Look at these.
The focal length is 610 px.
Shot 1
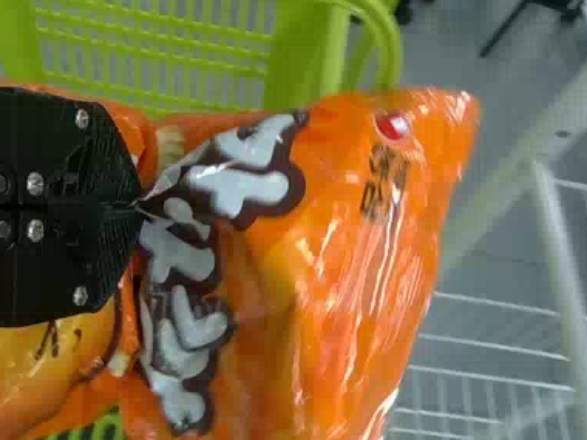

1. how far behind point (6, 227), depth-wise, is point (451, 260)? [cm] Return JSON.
{"result_cm": 26.5}
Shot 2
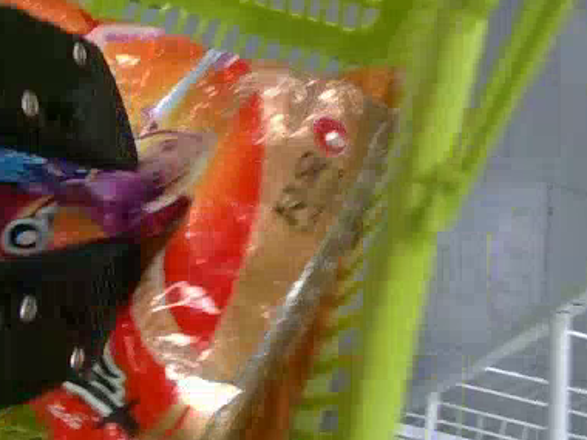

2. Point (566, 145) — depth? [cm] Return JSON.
{"result_cm": 131.1}
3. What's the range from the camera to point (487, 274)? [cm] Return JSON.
{"result_cm": 116.6}
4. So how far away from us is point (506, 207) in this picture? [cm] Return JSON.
{"result_cm": 123.3}
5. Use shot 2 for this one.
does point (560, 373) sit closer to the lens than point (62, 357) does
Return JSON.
{"result": false}
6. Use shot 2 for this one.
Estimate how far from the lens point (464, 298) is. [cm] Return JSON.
{"result_cm": 114.1}
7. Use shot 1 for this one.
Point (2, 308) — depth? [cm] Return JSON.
{"result_cm": 13.1}
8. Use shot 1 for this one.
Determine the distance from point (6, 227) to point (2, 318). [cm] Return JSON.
{"result_cm": 1.9}
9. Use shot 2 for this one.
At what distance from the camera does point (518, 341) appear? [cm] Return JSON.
{"result_cm": 44.2}
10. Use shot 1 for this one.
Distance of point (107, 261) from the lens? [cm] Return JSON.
{"result_cm": 15.6}
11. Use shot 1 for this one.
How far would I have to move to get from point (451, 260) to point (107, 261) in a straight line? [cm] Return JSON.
{"result_cm": 28.1}
